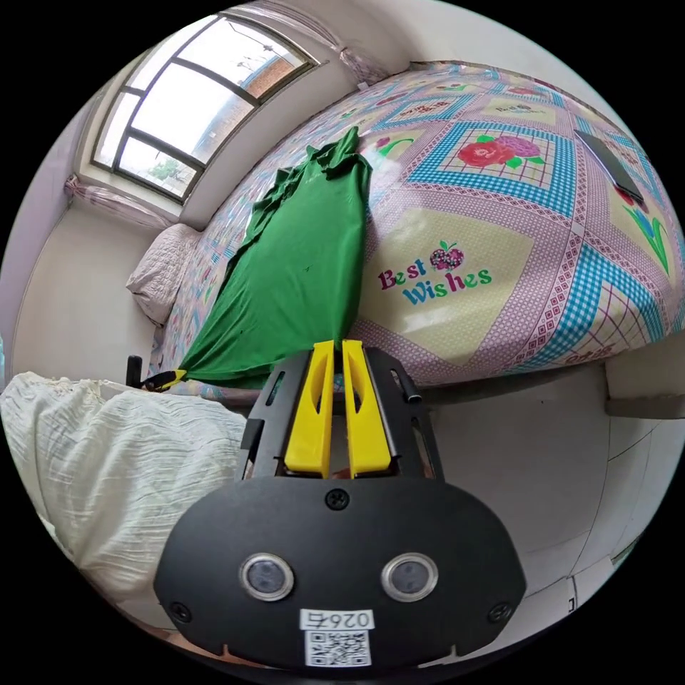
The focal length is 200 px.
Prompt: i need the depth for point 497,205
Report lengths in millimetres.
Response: 158 millimetres

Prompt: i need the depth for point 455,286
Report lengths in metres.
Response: 0.188 metres

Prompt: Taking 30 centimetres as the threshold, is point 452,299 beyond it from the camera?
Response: no

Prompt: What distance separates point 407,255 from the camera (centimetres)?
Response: 22.1 centimetres

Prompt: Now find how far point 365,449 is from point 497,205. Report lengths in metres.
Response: 0.284 metres

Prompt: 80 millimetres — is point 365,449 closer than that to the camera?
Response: yes

